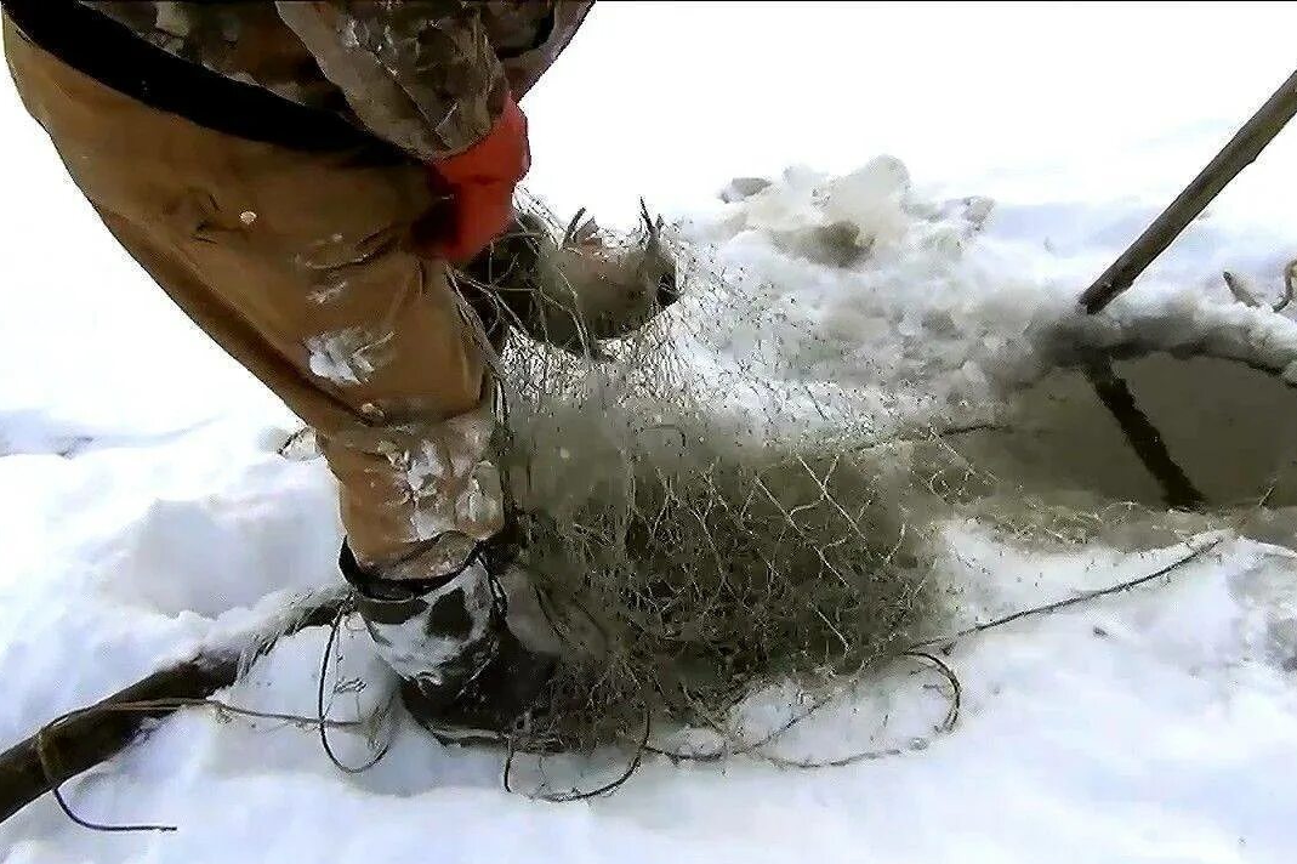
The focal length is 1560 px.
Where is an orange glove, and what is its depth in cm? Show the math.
Position in the image: (479, 188)
Edges: (445, 257), (518, 104)
Size in pixels = sqrt((518 - 445)^2 + (257 - 104)^2) = 170 px
Actual size ≈ 16.2 cm
Depth = focal length * actual size / size in pixels = 1560 * 16.2 / 170 = 148.7 cm
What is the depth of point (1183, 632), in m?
1.95
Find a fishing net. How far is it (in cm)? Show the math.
Position in the image: (700, 501)
Edges: (523, 203), (825, 683)
Size in pixels = sqrt((825 - 523)^2 + (683 - 203)^2) = 567 px
Actual size ≈ 71.0 cm
Depth = focal length * actual size / size in pixels = 1560 * 71.0 / 567 = 195.3 cm
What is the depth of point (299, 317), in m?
1.47
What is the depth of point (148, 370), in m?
2.55
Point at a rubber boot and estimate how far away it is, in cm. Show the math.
Position in the image: (451, 648)
Edges: (345, 543), (524, 722)
Size in pixels = sqrt((524 - 345)^2 + (722 - 543)^2) = 253 px
Actual size ≈ 29.3 cm
Depth = focal length * actual size / size in pixels = 1560 * 29.3 / 253 = 180.7 cm
